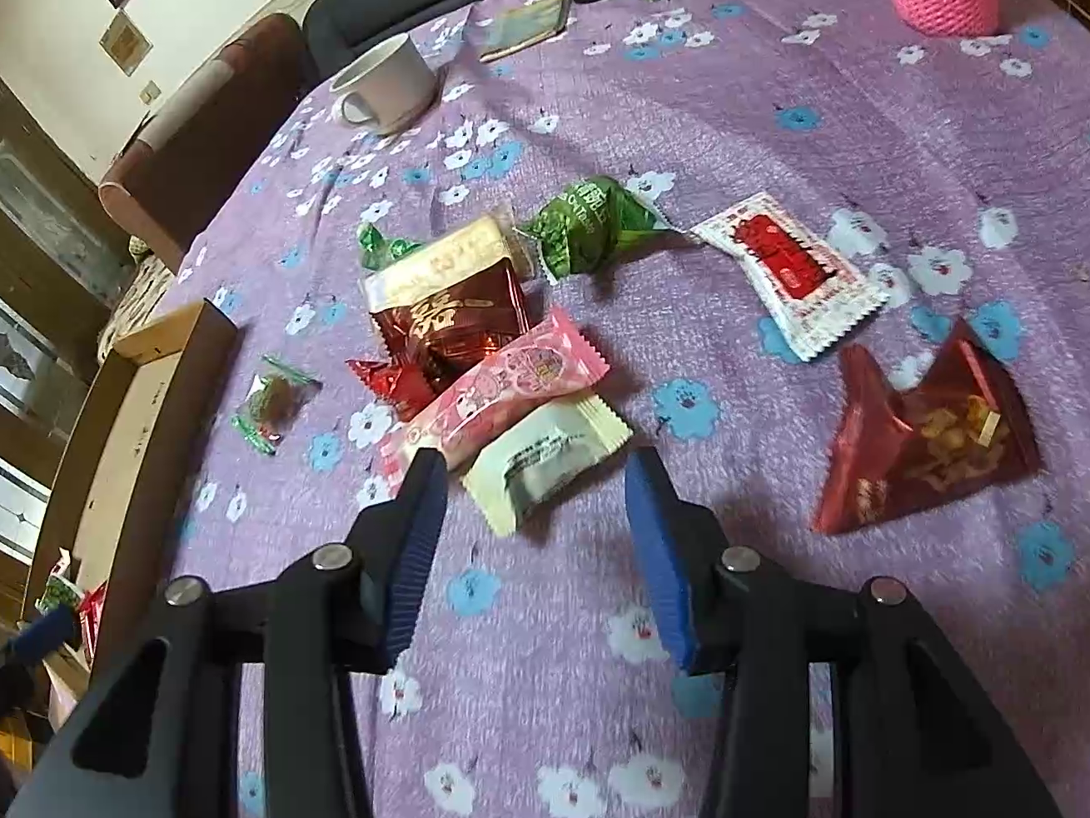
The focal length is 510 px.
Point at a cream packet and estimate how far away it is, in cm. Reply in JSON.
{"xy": [546, 464], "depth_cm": 15.1}
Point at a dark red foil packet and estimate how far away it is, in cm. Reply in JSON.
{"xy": [447, 304], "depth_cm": 19.8}
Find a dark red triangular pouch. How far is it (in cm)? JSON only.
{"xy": [925, 439], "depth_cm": 9.3}
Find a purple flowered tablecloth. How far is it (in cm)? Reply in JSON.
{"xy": [828, 135], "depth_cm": 18.9}
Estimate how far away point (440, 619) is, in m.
0.151
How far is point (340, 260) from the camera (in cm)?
31.4
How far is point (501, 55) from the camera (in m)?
0.401
